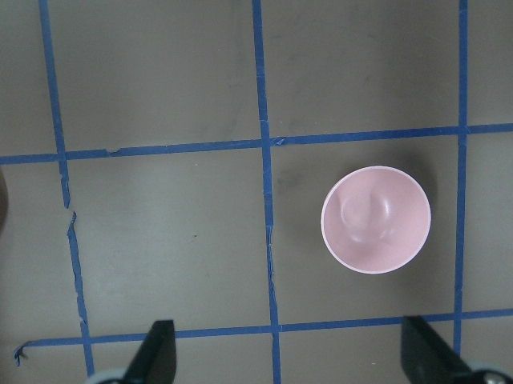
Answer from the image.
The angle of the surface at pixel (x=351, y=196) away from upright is 86 deg.
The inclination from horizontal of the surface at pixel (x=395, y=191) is 62 deg.
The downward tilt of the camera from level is 82 deg.
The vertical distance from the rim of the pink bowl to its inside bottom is 5 cm.
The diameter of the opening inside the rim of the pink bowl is 11 cm.
